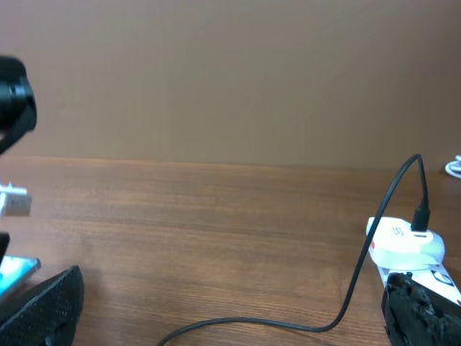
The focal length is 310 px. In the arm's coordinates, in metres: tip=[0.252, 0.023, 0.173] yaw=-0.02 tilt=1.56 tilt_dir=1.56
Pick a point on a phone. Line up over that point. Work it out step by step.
Phone: pixel (18, 267)
Where the gripper would land: below the image
Offset right in the image ≈ -0.239 m
Offset up in the image ≈ 0.186 m
Image right, in the arm's axes = (cos(yaw), sin(yaw)) = (cos(-0.02), sin(-0.02)) = (1.000, -0.020)
Image up, in the arm's axes = (-sin(yaw), cos(yaw)) = (0.020, 1.000)
Move = offset right × image right + offset up × image up = -0.239 × (1.000, -0.020) + 0.186 × (0.020, 1.000) = (-0.235, 0.191) m
Target = tip + move = (0.252, 0.023) + (-0.235, 0.191) = (0.017, 0.214) m
Length of the move = √((-0.235)² + 0.191²) = 0.303 m
Lined up before the move (within 0.02 m)? 0.303 ≥ 0.02, so no
